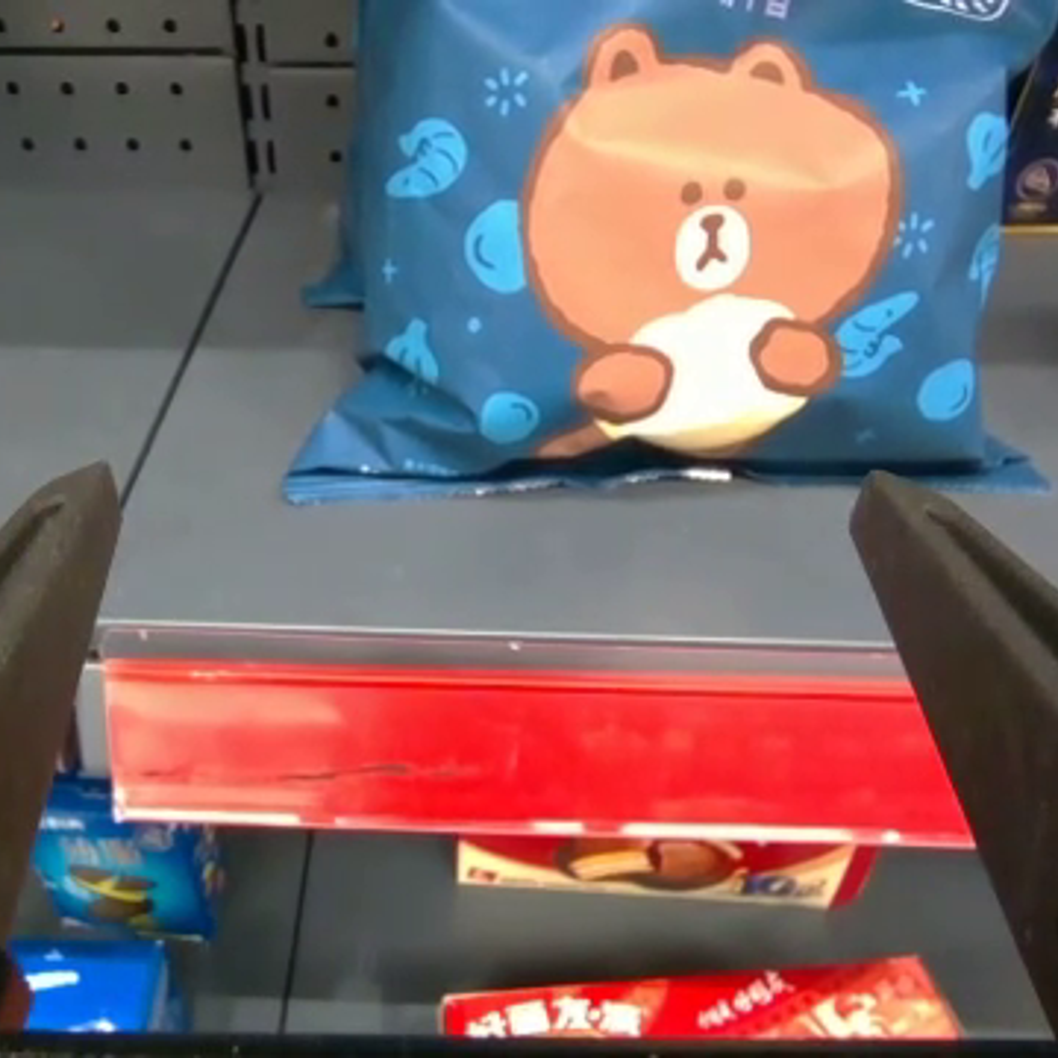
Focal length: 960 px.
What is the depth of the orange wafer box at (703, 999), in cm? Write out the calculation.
Actual span ~ 25.2 cm
Endpoints: (445, 999), (944, 999)
Span in the image = 944 - 445 = 499 px
Depth = focal length * actual span / span in the image = 960 * 25.2 / 499 = 48.5 cm
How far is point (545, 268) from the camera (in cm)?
26.3
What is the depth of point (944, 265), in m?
0.246
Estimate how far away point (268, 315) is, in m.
0.366
